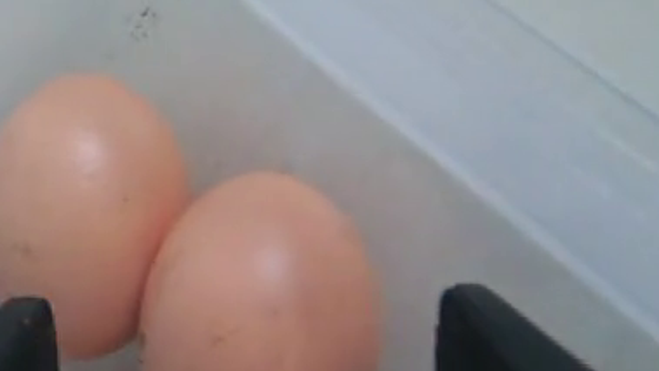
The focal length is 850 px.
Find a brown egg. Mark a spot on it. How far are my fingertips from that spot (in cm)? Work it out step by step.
Where the fingertips would meet: at (244, 357), depth ≈ 12.0 cm
Brown egg: at (261, 328), depth ≈ 12.9 cm
Forward = object depth - fingertip depth = 12.9 - 12.0 = 0.9 cm
Right of the fingertips ≈ 0.3 cm
Down from the fingertips ≈ -0.2 cm
Straight-line distance = sqrt(forward^2 + right^2 + down^2) = sqrt(0.9^2 + 0.3^2 + (-0.2)^2) = 1.0 cm
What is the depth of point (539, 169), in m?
0.16
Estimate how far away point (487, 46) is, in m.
0.17
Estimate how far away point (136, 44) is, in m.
0.21
